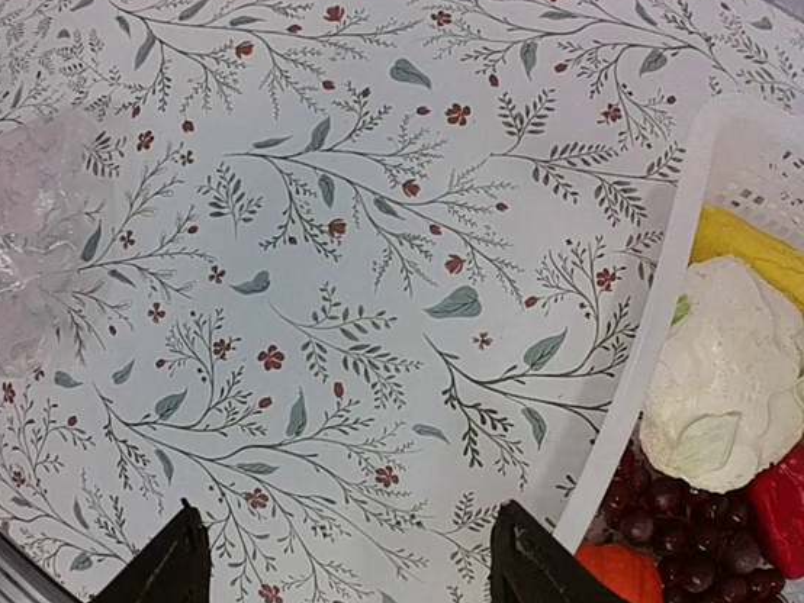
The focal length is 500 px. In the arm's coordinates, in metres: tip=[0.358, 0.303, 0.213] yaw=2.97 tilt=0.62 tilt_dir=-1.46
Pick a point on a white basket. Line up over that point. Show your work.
White basket: at (743, 155)
Going straight down, the gripper lands at: (413, 412)
Offset right in the image ~ 0.188 m
Offset up in the image ~ 0.125 m
Image right, in the arm's axes = (cos(yaw), sin(yaw)) = (cos(2.97), sin(2.97)) = (-0.985, 0.171)
Image up, in the arm's axes = (-sin(yaw), cos(yaw)) = (-0.171, -0.985)
Move = offset right * image right + offset up * image up = 0.188 * (-0.985, 0.171) + 0.125 * (-0.171, -0.985) = (-0.207, -0.091) m
Target = tip + move = (0.358, 0.303) + (-0.207, -0.091) = (0.151, 0.212) m
Distance to move = sqrt((-0.207)**2 + (-0.091)**2) = 0.226 m
Lined up already (within 0.02 m)? 0.226 >= 0.02, so no
